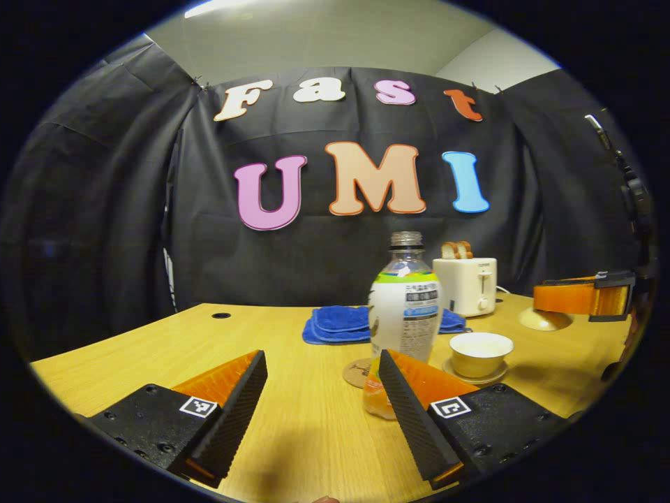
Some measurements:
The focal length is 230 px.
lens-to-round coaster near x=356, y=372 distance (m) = 0.248
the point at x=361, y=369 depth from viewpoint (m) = 0.254
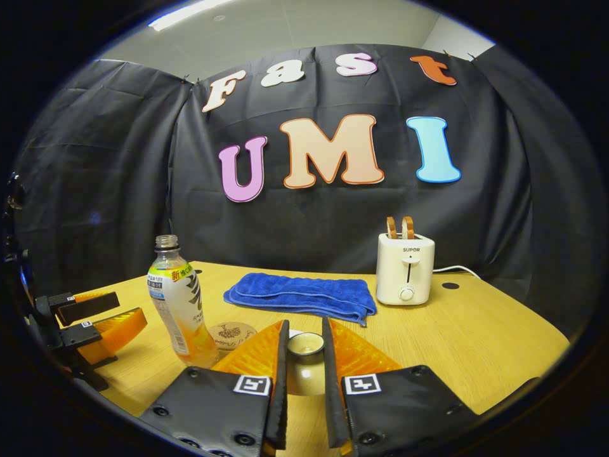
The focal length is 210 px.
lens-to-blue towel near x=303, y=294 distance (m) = 0.453
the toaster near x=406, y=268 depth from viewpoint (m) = 0.404
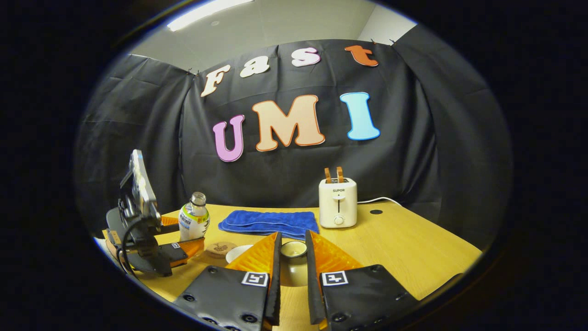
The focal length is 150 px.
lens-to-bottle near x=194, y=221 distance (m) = 0.218
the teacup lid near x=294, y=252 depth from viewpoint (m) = 0.110
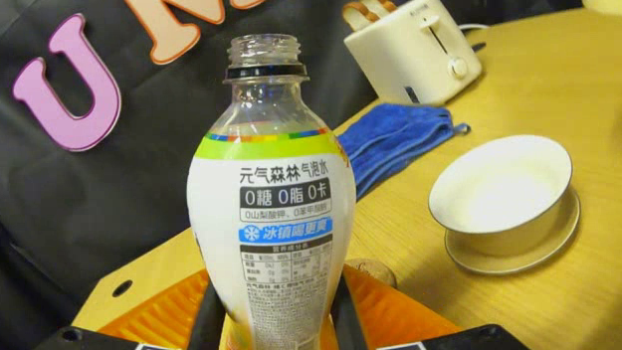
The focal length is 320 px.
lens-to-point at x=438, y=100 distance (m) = 0.409
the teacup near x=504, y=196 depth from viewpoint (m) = 0.148
